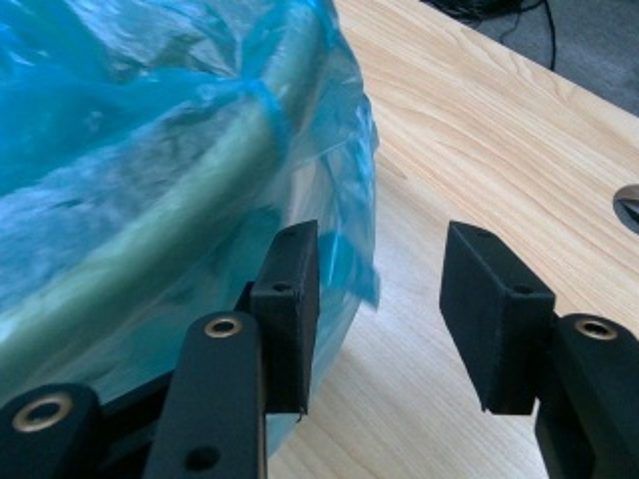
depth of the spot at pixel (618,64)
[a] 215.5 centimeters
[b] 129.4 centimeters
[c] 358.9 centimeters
[b]

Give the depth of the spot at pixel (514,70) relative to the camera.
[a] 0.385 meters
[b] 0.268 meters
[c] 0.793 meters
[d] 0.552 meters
[a]

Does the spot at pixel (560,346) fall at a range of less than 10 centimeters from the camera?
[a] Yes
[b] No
[a]

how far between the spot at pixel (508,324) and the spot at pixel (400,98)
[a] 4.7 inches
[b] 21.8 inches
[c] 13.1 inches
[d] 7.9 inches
[c]

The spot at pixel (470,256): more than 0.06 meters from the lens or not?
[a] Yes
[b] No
[a]

